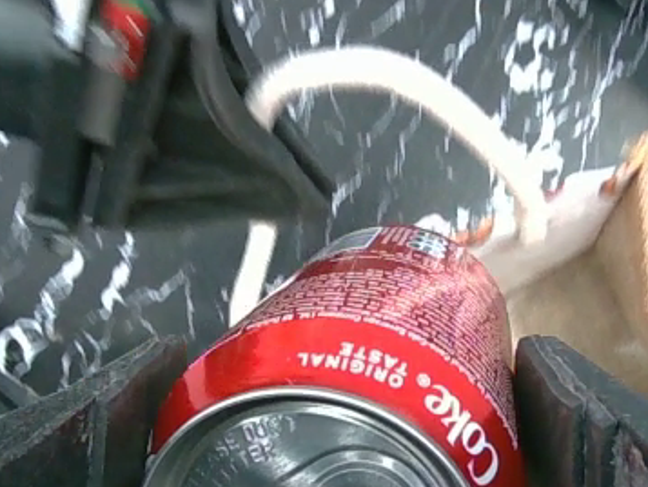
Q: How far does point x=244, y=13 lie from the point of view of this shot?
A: 18.7in or so.
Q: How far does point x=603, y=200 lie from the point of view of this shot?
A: 10.5in or so.
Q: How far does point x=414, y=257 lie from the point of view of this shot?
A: 6.1in or so.
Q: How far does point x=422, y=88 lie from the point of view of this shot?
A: 8.4in or so.
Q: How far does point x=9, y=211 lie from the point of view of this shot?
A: 19.2in or so.
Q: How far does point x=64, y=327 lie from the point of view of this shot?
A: 18.1in or so.
